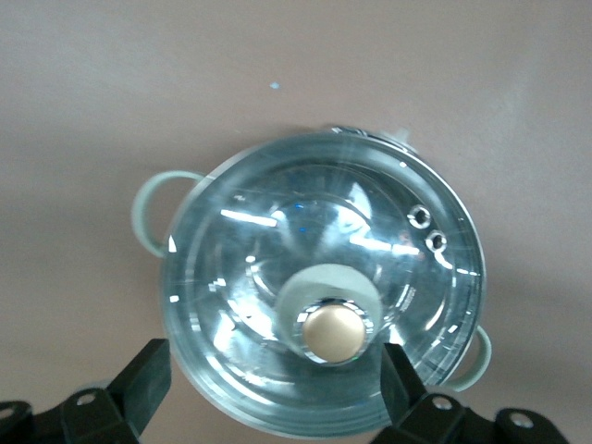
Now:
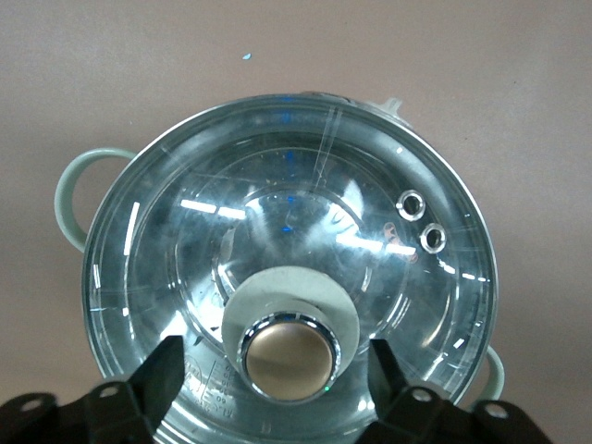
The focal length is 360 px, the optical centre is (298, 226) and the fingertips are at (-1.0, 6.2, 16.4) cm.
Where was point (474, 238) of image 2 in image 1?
[466, 239]
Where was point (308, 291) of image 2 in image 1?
[343, 282]
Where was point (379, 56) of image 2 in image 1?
[387, 86]
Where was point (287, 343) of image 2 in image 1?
[333, 320]
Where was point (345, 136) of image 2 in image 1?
[359, 159]
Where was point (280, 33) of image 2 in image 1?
[303, 66]
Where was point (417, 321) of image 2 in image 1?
[422, 305]
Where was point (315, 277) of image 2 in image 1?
[349, 271]
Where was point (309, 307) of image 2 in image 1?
[346, 294]
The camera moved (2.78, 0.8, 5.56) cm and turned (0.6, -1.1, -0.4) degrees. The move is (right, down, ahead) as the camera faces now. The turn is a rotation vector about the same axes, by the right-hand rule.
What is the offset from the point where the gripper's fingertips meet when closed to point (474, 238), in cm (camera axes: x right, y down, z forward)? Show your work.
Same point in image 1: (466, 239)
Lens distortion: small
With the camera's turn undone = (466, 239) rotated by (-0.6, 1.1, 0.4) degrees = (474, 244)
Shift in y = 244 - 238 = 6 px, too small to triangulate
Depth ≈ 19.4 cm
Right of the camera = (x - centre x) * depth / focal length = (474 - 298) * 19.4 / 360 = 9.5 cm
Down from the camera = (y - centre y) * depth / focal length = (238 - 226) * 19.4 / 360 = 0.6 cm
Offset = (right, down, depth) - fingertips = (9.5, 0.6, 19.4) - (-1.0, 6.2, 16.4) = (10.5, -5.6, 3.0) cm
Between the fingers? no
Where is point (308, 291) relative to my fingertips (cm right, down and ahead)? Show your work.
Same point in image 1: (343, 282)
Lens distortion: small
With the camera's turn undone = (343, 282) rotated by (-0.6, 1.1, 0.4) degrees = (350, 286)
Shift in x = 350 - 308 = 42 px
Pixels from centre = 350 - 298 = 52 px
Depth = (focal length * move right - pixels from centre * move ahead) / shift = (360 * 2.78 - 52 * 5.56) / 42 = (1000.8 - 289.12) / 42 = 711.68 / 42 = 16.9 cm
Right of the camera = (x - centre x) * depth / focal length = (308 - 298) * 16.9 / 360 = 0.5 cm
Down from the camera = (y - centre y) * depth / focal length = (291 - 226) * 16.9 / 360 = 3.1 cm
Offset = (right, down, depth) - fingertips = (0.5, 3.1, 16.9) - (-1.0, 6.2, 16.4) = (1.5, -3.1, 0.5) cm
Between the fingers? no
